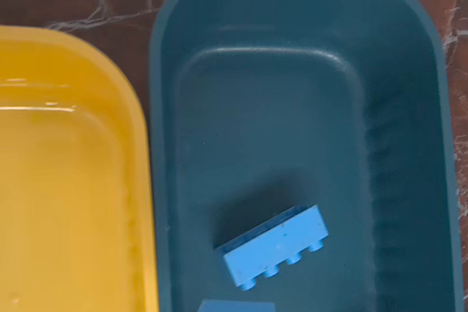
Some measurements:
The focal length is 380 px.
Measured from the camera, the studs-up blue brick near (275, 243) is 22.4 cm away.
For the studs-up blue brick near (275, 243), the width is 2.5 cm.
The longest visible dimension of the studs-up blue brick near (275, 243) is 6.3 cm.
